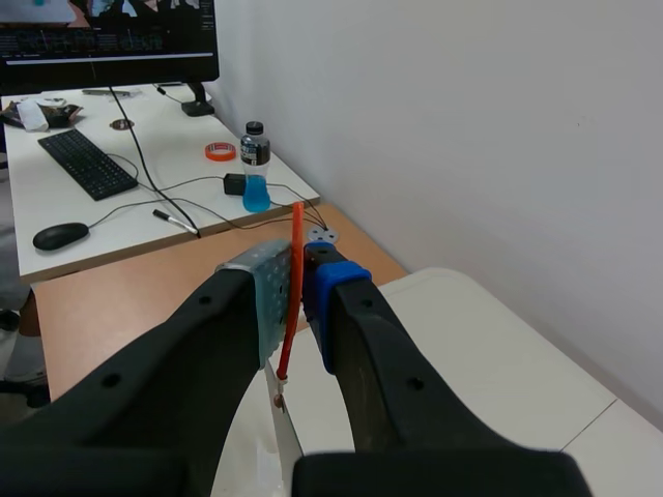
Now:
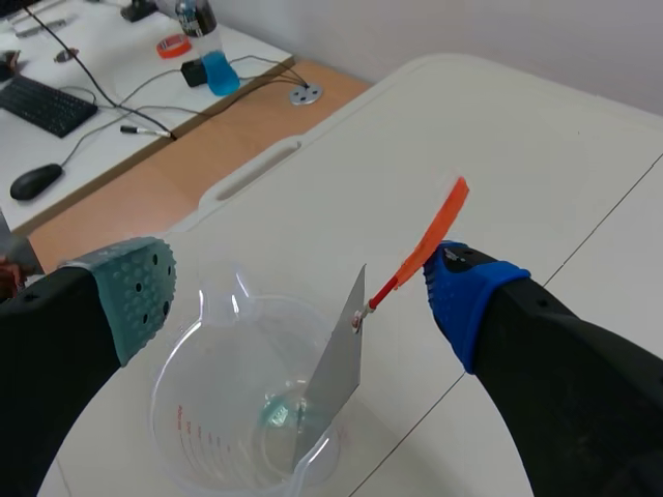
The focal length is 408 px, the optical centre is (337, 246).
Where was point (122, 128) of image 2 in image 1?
[155, 212]
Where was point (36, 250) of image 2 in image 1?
[38, 303]
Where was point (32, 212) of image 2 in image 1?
[48, 264]
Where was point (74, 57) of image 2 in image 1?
[129, 129]
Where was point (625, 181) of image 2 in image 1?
[568, 430]
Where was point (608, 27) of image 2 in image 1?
[573, 289]
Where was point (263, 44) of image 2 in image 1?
[298, 177]
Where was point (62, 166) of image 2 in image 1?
[89, 228]
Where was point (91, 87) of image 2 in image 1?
[137, 163]
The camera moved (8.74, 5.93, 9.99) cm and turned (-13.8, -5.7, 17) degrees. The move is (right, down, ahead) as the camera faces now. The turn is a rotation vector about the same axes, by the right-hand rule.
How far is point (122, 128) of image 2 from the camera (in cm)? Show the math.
Match in image 1: (155, 212)
Lens distortion: small
Corrected for the turn = (155, 212) rotated by (13.8, 5.7, -17) degrees = (180, 164)
Parallax in x = 180 - 122 = 58 px
Pixels from centre = 180 - 337 = -157 px
Depth = (focal length * move right - pixels from centre * move ahead) / parallax = (408 * 8.74 - (-157) * 9.99) / 58 = (3565.92 - (-1568.43)) / 58 = 5134.35 / 58 = 88.5 cm
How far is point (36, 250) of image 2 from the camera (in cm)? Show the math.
Match in image 1: (38, 303)
Lens distortion: small
Corrected for the turn = (38, 303) rotated by (13.8, 5.7, -17) degrees = (116, 277)
Parallax in x = 116 - 36 = 80 px
Pixels from centre = 116 - 337 = -221 px
Depth = (focal length * move right - pixels from centre * move ahead) / parallax = (408 * 8.74 - (-221) * 9.99) / 80 = (3565.92 - (-2207.79)) / 80 = 5773.71 / 80 = 72.2 cm
